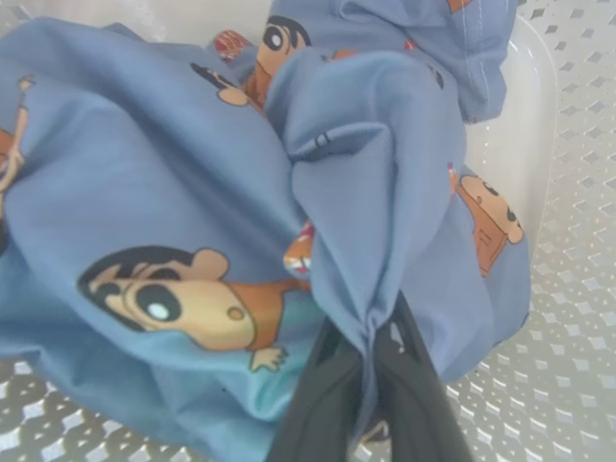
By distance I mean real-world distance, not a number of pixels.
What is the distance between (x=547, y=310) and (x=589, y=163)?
7.1 centimetres

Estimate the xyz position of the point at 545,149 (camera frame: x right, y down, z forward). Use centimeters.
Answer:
(11.8, -4.1, 20.2)

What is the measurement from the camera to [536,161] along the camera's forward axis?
207 millimetres

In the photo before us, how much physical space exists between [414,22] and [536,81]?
90 millimetres

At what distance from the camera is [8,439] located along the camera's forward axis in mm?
143

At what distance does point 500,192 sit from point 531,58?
0.070 meters

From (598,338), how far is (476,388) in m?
0.055

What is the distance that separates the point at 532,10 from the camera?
18.3cm

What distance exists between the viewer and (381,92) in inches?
4.35

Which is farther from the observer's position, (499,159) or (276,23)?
(499,159)

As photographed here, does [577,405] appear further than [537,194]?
No

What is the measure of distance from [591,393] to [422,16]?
0.156 m

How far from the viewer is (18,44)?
13.3cm

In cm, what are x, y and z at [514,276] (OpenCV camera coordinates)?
(8.3, 1.9, 16.8)

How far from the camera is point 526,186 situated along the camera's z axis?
0.212 meters

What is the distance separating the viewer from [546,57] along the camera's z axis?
0.192 metres

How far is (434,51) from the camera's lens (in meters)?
0.157

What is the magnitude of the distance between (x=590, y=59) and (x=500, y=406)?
154 mm

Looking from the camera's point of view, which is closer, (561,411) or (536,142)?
(561,411)

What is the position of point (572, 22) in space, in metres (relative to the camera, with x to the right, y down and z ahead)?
(0.115, -0.092, 0.172)

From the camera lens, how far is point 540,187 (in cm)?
20.5
